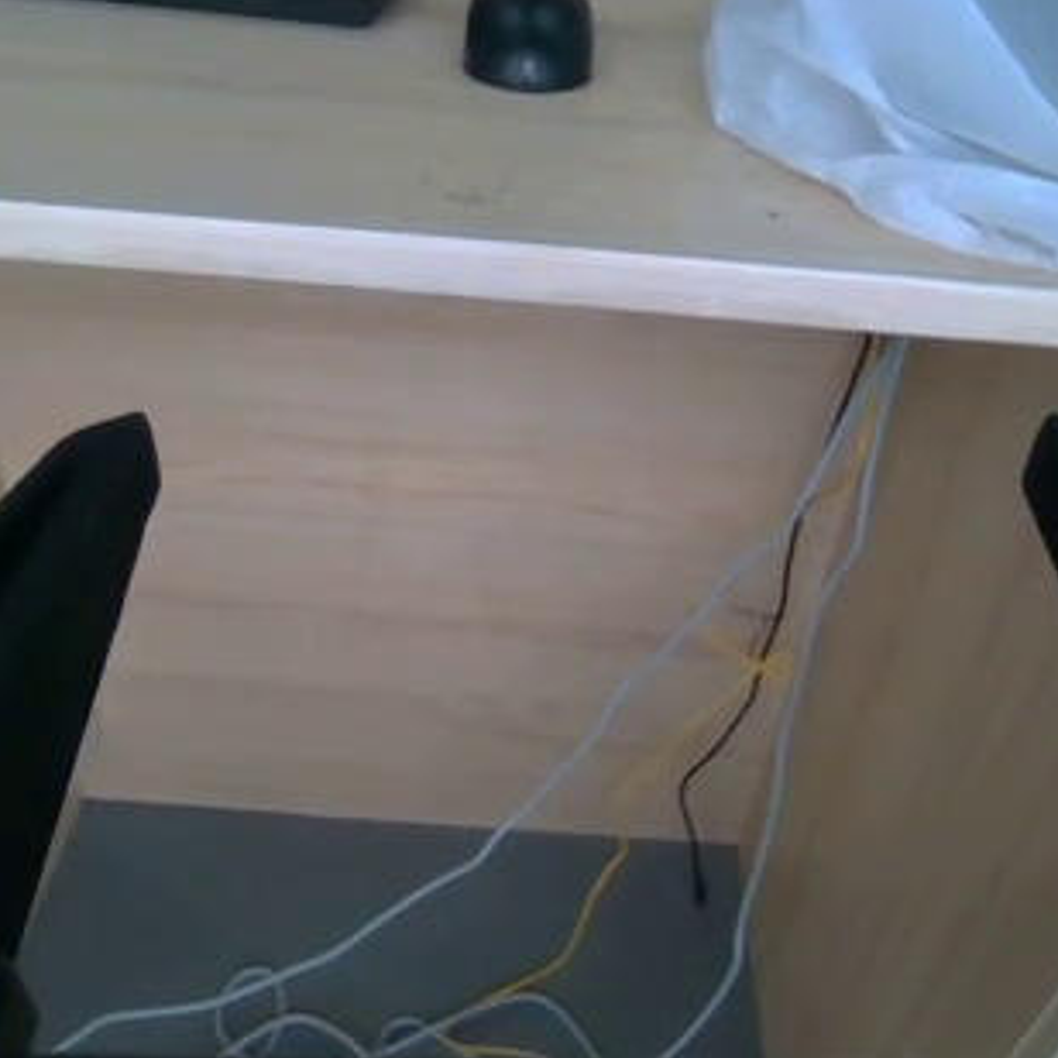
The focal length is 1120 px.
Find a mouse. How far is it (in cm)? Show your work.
Position in the image: (530, 22)
Opposite edges: (468, 32), (592, 32)
Apparent span = 592 - 468 = 124 px
Physical span ≈ 4.6 cm
Depth = focal length × physical span / apparent span = 1120 × 4.6 / 124 = 41.5 cm
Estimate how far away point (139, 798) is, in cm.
119.2
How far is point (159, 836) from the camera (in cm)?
116.0
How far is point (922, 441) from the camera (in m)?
0.76
